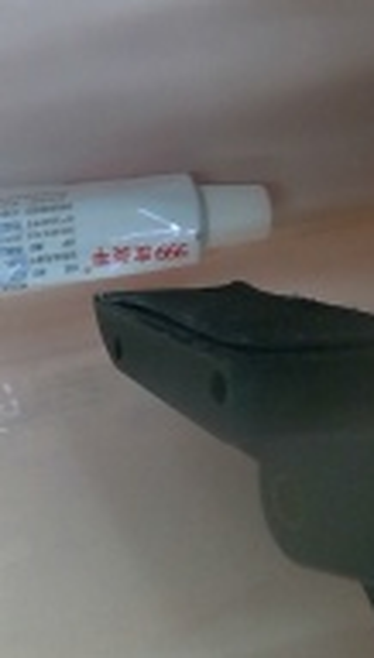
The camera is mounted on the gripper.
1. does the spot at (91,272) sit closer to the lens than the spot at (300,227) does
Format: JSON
{"estimate": true}
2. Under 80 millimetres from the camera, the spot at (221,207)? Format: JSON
{"estimate": false}
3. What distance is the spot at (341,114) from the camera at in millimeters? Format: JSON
{"estimate_mm": 189}
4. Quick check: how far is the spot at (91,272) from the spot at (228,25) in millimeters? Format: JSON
{"estimate_mm": 68}
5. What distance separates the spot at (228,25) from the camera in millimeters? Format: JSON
{"estimate_mm": 172}
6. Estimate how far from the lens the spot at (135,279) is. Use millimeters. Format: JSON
{"estimate_mm": 187}
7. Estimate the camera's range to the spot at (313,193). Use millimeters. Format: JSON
{"estimate_mm": 196}
